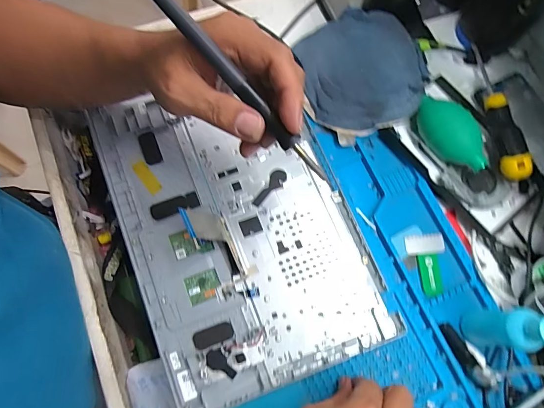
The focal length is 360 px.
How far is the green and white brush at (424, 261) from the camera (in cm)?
39.4
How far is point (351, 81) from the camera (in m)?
0.42
